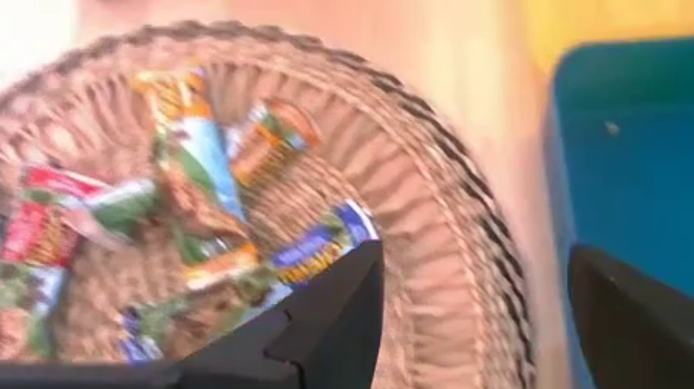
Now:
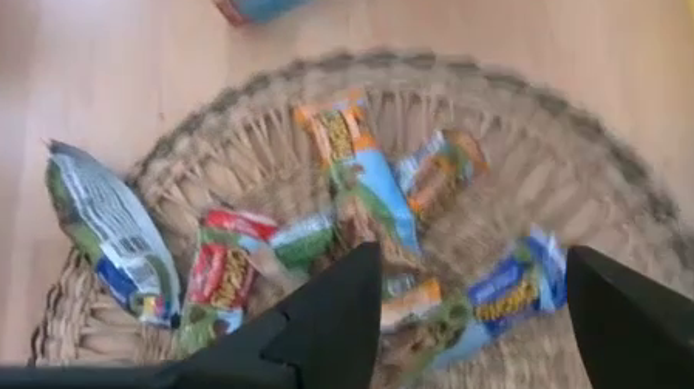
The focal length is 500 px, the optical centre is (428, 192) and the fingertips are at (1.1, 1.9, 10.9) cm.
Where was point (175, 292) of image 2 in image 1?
out of view
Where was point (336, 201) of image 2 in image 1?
[159, 165]
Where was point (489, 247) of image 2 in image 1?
[316, 215]
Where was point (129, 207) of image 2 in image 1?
out of view
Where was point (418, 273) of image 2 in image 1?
[236, 238]
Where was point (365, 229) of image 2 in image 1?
[183, 192]
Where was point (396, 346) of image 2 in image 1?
[203, 305]
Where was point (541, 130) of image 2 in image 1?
[374, 107]
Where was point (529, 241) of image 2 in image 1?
[344, 210]
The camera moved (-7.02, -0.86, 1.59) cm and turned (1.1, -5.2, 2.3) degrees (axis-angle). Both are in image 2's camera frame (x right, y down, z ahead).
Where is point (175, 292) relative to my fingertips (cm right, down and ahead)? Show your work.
In image 1: out of view, so can't triangulate
Estimated depth ≈ 26.8 cm
Right of the camera = (x - centre x) * depth / focal length = (175 - 428) * 26.8 / 500 = -13.6 cm
Down from the camera = (y - centre y) * depth / focal length = (292 - 192) * 26.8 / 500 = 5.4 cm
Offset = (right, down, depth) - fingertips = (-13.6, 5.4, 26.8) - (1.1, 1.9, 10.9) = (-14.7, 3.5, 15.9) cm
Between the fingers? no
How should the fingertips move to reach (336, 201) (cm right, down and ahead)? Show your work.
In image 1: (159, 165)
Lens distortion: small
Corrected for the turn = (159, 165) rotated by (-1.1, 5.2, -2.3) degrees = (214, 185)
Disparity in x = 214 - 336 = -122 px
Pixels from centre = 214 - 428 = -214 px
Depth = (focal length * move right - pixels from centre * move ahead) / disparity = (500 * (-7.02) - (-214) * 1.59) / (-122) = (-3510 - (-340.26)) / (-122) = -3169.74 / (-122) = 26.0 cm
Right of the camera = (x - centre x) * depth / focal length = (336 - 428) * 26.0 / 500 = -4.8 cm
Down from the camera = (y - centre y) * depth / focal length = (201 - 192) * 26.0 / 500 = 0.5 cm
Offset = (right, down, depth) - fingertips = (-4.8, 0.5, 26.0) - (1.1, 1.9, 10.9) = (-5.9, -1.4, 15.1) cm
Between the fingers? no
